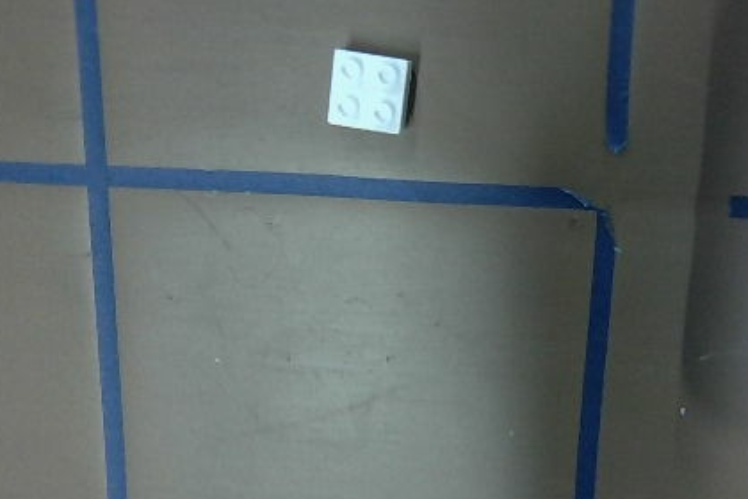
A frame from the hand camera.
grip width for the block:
0.03 m
